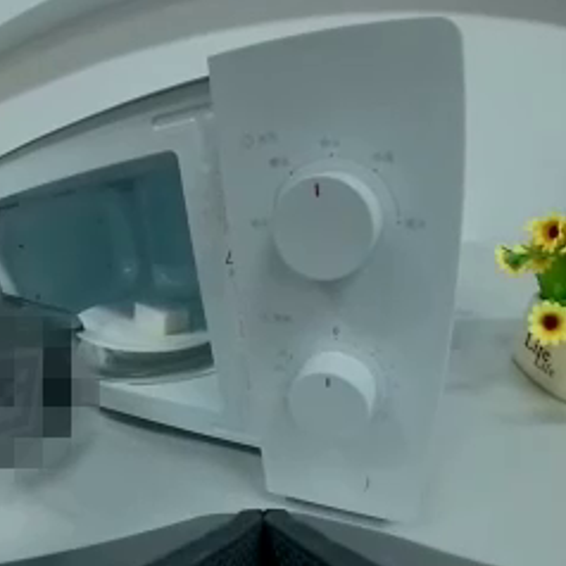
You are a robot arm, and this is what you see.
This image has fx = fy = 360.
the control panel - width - 9.1 cm.
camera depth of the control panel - 12.3 cm.
